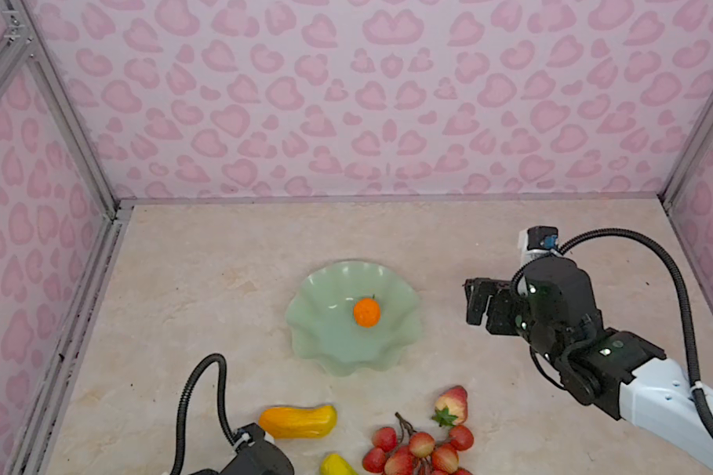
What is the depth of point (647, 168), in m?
1.22
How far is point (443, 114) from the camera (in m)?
1.12
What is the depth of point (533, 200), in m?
1.25
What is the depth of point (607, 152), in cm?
119.1
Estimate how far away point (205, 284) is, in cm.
110.0
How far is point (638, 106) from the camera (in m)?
1.11
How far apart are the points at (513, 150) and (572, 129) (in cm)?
11.8
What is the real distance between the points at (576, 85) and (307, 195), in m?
0.57
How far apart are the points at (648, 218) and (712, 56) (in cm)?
33.4
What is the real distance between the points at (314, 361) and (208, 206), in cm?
44.6
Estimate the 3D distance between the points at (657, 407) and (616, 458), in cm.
39.4
